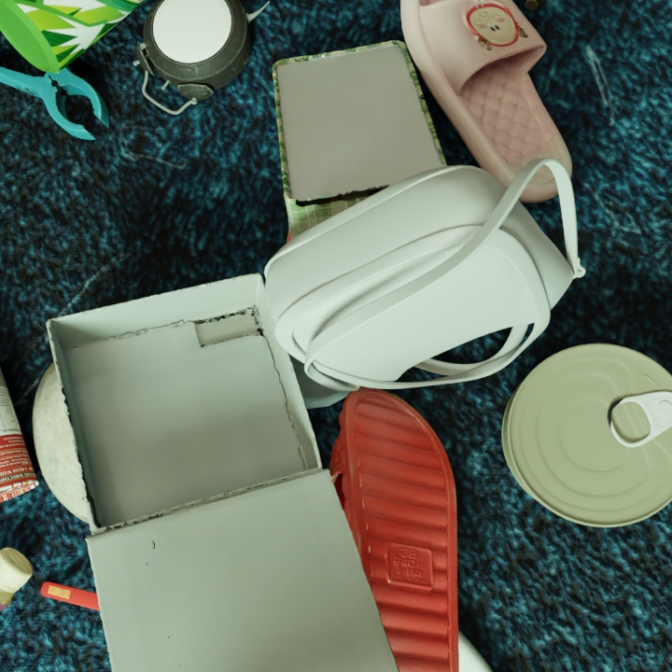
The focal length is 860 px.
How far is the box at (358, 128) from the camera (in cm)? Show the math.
Edge pixels: (285, 58), (314, 226)
Actual size ≈ 12.8 cm
Size in pixels = sqrt((314 - 285)^2 + (226 - 58)^2) = 170 px
Distance = focal length * actual size / size in pixels = 860 * 12.8 / 170 = 64.8 cm
